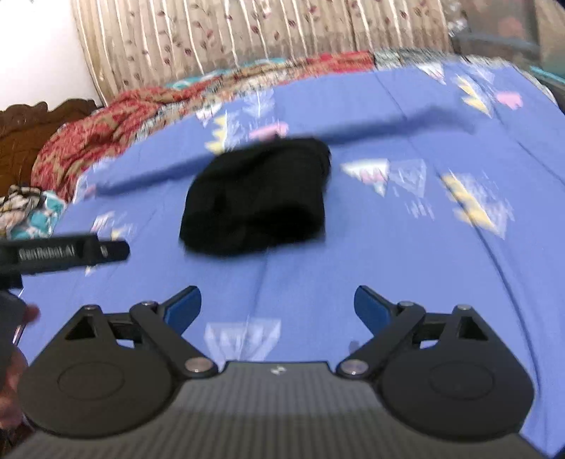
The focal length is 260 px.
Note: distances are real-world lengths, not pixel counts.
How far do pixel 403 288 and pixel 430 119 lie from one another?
36.2 cm

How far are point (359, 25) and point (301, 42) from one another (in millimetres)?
279

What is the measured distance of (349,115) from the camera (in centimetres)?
44.7

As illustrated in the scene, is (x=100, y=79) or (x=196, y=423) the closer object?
(x=196, y=423)

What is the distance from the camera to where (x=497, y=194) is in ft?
0.91

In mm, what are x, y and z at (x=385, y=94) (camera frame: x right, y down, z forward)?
(212, -275, 450)

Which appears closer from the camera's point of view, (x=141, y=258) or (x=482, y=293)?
(x=482, y=293)

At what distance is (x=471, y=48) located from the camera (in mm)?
681

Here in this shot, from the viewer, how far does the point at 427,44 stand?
851mm

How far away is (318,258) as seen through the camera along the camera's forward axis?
0.29 metres

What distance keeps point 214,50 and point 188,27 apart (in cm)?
19.1

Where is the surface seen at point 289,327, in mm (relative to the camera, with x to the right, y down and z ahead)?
(9, 89, 231)

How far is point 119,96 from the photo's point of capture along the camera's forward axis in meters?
0.95

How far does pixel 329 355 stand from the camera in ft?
0.65

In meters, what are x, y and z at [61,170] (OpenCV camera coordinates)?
(-0.733, -0.204, 0.644)

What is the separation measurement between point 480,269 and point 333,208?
0.21 meters

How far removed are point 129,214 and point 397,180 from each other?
523 mm

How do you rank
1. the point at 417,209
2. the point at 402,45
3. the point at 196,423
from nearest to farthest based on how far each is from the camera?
the point at 196,423 < the point at 417,209 < the point at 402,45

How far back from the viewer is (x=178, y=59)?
101.9cm

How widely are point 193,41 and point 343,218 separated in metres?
1.18

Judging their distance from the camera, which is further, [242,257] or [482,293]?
[242,257]

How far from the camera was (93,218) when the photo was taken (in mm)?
545

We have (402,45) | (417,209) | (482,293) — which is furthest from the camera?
(402,45)
